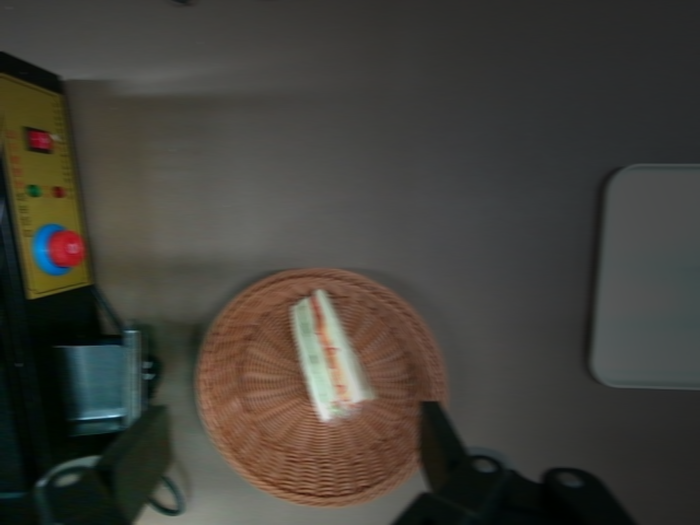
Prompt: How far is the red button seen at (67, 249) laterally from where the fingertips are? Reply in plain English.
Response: From here, 305 millimeters left.

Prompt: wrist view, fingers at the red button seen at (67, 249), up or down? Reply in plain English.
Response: Shift up.

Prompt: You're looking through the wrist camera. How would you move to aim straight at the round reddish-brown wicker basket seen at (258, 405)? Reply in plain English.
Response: The move is 106 millimeters left and 182 millimeters down.

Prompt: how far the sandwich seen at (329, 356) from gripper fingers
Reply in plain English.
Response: approx 280 millimeters

